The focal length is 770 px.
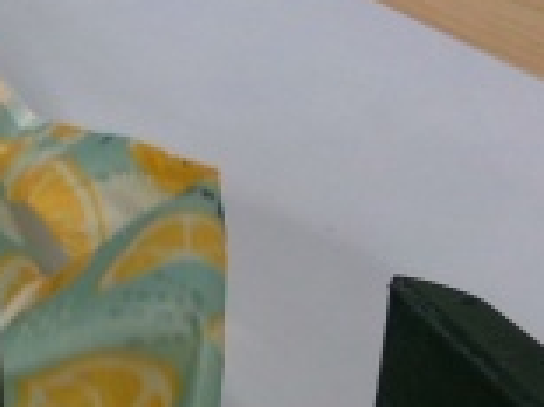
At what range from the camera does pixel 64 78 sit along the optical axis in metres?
0.309

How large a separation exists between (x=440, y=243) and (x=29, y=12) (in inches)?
7.75

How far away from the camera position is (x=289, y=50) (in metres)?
0.333

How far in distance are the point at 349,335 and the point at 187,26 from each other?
0.511ft

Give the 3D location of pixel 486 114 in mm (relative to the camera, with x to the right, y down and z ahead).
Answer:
(81, -34, 323)

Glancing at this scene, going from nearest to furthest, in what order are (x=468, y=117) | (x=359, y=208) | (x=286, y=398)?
(x=286, y=398)
(x=359, y=208)
(x=468, y=117)

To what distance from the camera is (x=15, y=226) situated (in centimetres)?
24.7

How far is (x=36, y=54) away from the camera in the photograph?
315 millimetres

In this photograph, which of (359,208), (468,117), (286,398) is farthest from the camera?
(468,117)

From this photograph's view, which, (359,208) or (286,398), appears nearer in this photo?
(286,398)

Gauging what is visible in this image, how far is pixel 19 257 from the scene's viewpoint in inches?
9.51

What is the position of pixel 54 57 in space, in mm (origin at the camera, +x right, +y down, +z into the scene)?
(-91, -61, 315)

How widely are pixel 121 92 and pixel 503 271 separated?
0.517 ft

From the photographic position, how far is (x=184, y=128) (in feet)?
0.987

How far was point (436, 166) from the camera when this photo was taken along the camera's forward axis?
303 mm

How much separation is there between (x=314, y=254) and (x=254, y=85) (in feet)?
0.269

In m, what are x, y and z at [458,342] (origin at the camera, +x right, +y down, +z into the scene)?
(0.020, 0.016, 0.088)

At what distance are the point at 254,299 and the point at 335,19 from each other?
0.477 ft

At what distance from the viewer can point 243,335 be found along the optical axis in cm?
25.0

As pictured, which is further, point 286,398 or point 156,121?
point 156,121

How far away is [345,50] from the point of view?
336mm
